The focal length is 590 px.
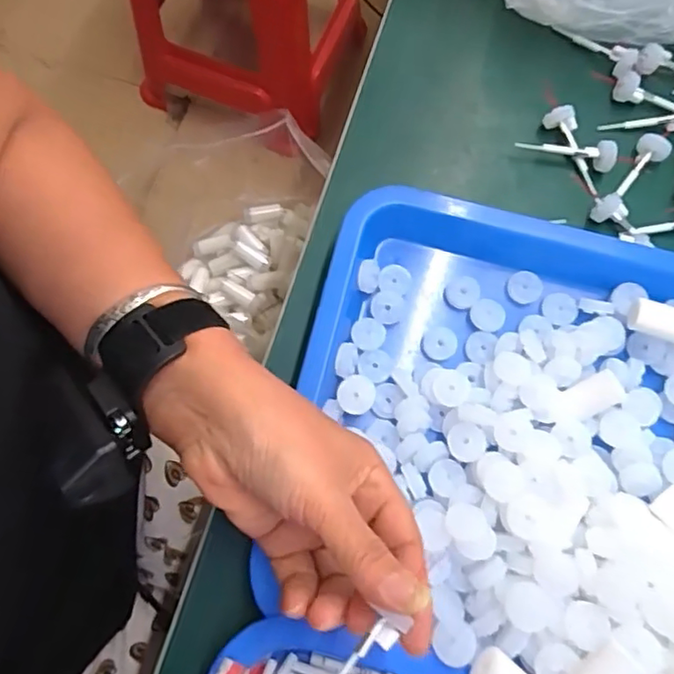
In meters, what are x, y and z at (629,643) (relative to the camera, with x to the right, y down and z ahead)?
(0.135, 0.141, 0.293)

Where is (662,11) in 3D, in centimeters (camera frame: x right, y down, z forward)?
(23.2, -23.3, 41.6)

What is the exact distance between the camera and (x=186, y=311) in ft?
0.917

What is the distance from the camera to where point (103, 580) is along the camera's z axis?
422 mm

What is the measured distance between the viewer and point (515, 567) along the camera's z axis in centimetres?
32.1

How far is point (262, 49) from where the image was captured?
1.033m

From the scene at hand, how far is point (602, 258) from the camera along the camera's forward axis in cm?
36.9

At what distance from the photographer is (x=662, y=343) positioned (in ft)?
1.211

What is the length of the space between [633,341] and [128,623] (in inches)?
16.16

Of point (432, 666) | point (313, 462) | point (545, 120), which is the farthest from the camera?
point (545, 120)

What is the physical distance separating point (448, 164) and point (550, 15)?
13.4 centimetres

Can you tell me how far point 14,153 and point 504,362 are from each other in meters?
0.292

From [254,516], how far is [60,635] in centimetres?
22.1

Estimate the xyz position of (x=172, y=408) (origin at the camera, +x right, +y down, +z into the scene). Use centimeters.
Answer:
(-7.4, 3.2, 26.8)

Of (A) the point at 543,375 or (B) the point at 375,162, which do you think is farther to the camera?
(B) the point at 375,162

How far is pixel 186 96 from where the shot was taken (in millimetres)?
1194

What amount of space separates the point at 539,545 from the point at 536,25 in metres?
0.364

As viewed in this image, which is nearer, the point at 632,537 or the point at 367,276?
the point at 632,537

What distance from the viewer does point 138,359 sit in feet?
0.868

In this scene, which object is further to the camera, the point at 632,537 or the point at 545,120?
the point at 545,120

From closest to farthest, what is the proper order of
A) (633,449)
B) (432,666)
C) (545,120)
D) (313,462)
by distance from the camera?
(313,462) < (432,666) < (633,449) < (545,120)

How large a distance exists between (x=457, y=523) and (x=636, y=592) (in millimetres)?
88

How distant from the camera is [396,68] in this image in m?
0.426
